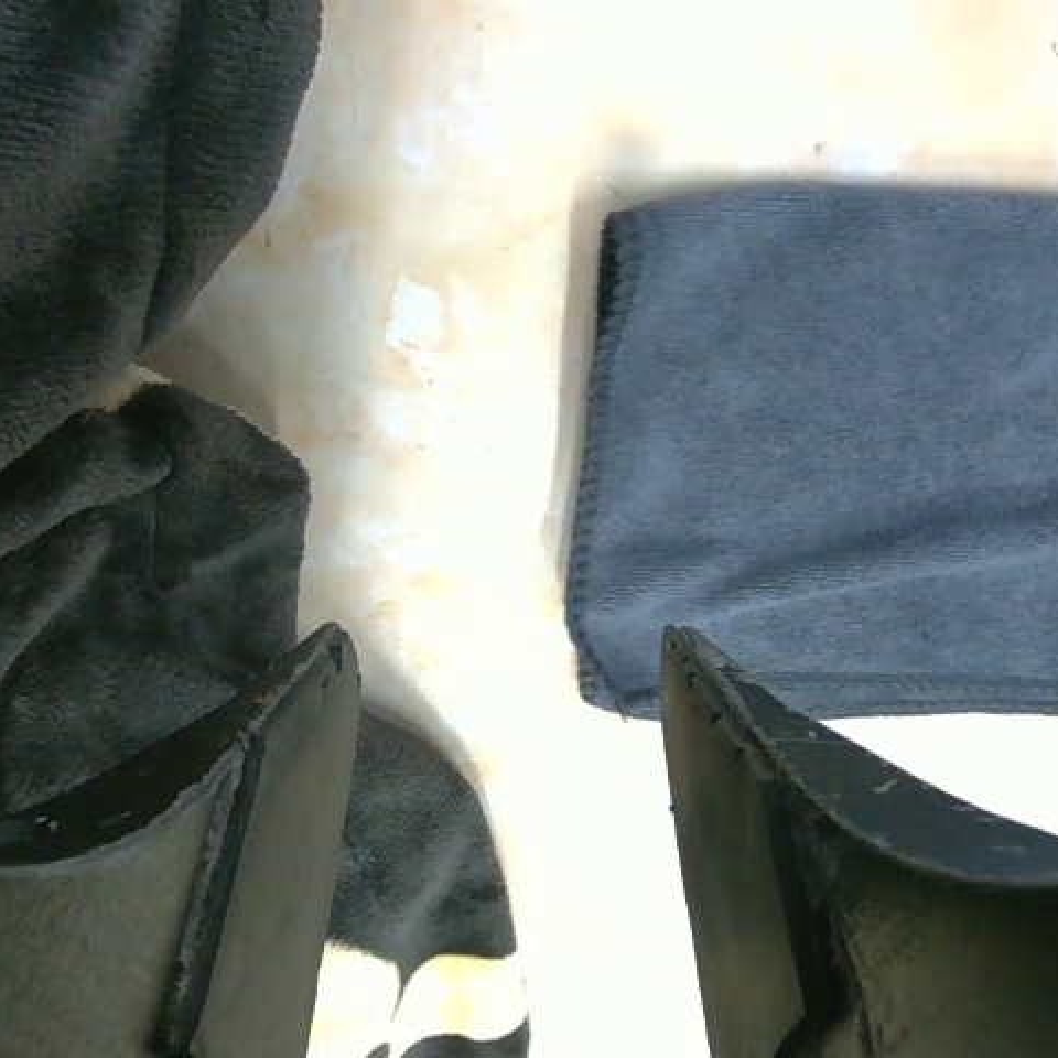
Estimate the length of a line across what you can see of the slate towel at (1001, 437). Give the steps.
Actual size ~ 14.9 cm
Edges: (996, 711), (1006, 193)
Size in pixels = sqrt((1006 - 996)**2 + (711 - 193)**2) = 518 px
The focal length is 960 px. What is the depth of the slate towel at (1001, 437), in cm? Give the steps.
Distance = focal length * actual size / size in pixels = 960 * 14.9 / 518 = 27.6 cm
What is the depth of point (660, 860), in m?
0.30
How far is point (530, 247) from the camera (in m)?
0.24
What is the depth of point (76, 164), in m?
0.14
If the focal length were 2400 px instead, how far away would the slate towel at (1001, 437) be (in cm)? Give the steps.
Distance = focal length * actual size / size in pixels = 2400 * 14.9 / 518 = 69.0 cm
